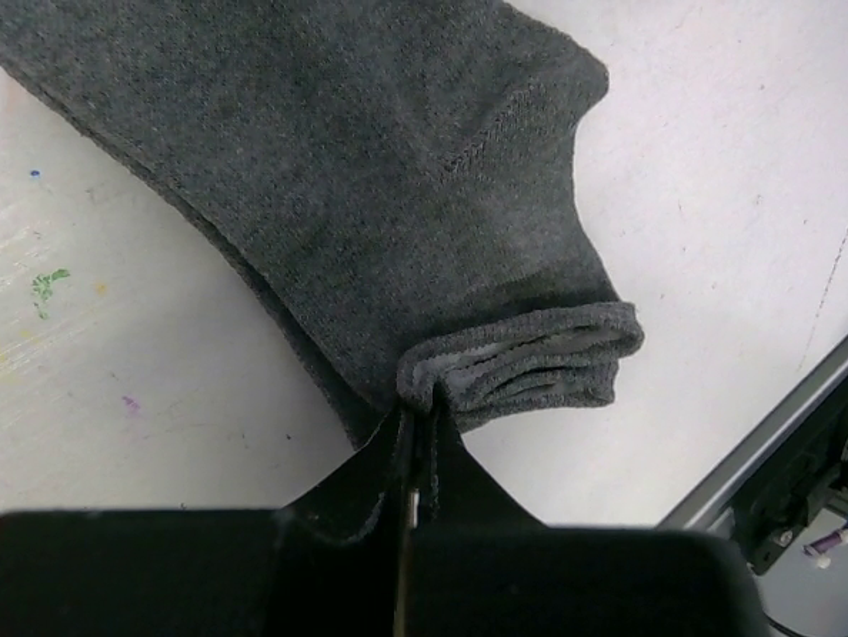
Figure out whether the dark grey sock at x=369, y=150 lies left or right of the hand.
left

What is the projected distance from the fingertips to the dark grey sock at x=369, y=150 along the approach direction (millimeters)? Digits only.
35

